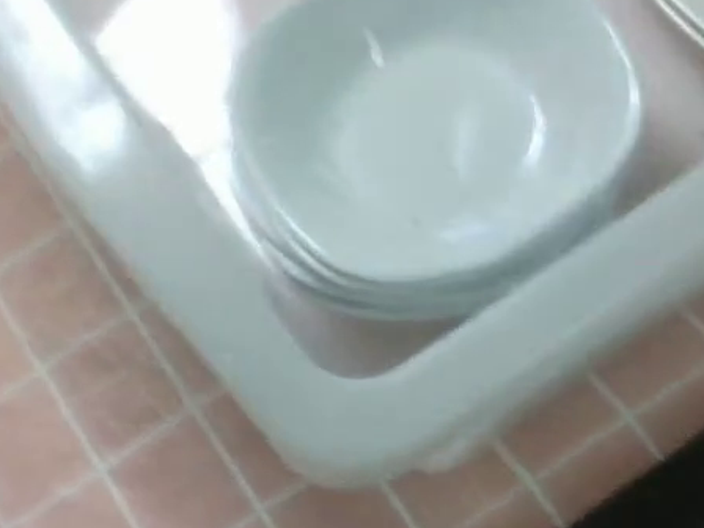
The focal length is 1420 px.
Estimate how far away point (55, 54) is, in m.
0.386
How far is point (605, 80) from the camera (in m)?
0.452
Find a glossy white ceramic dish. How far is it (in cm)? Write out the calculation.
Position in the image: (437, 99)
Opposite edges: (249, 214), (611, 29)
Size in the image = √((611 - 249)² + (214 - 29)²) = 407 px
Physical size ≈ 13.0 cm
Depth = focal length × physical size / size in the image = 1420 × 13.0 / 407 = 45.4 cm
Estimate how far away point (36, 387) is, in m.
0.519
